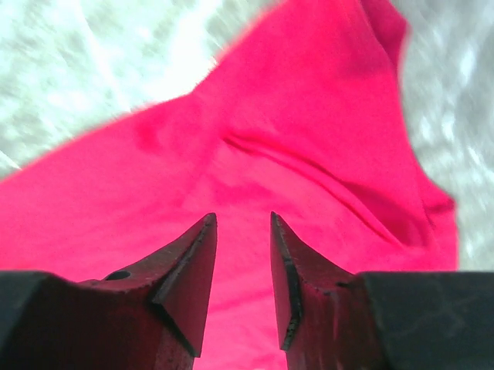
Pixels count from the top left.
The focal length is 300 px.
Relative to the jaws, the side-to-side position of the red cloth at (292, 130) is 1.4in to the right.
To be level with the red cloth, the gripper must still advance 3.9in.
